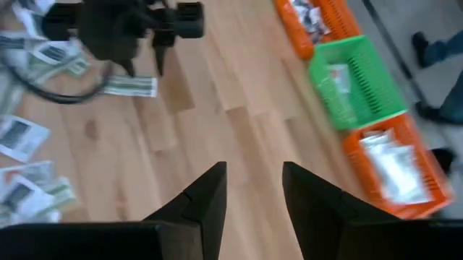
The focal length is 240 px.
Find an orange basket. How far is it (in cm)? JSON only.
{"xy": [399, 123], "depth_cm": 38.9}
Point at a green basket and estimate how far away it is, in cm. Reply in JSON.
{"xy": [372, 104], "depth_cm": 42.9}
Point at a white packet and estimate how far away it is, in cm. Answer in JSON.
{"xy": [23, 134], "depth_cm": 31.0}
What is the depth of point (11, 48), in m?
0.34
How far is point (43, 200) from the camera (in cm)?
29.2
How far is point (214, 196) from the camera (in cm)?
7.3
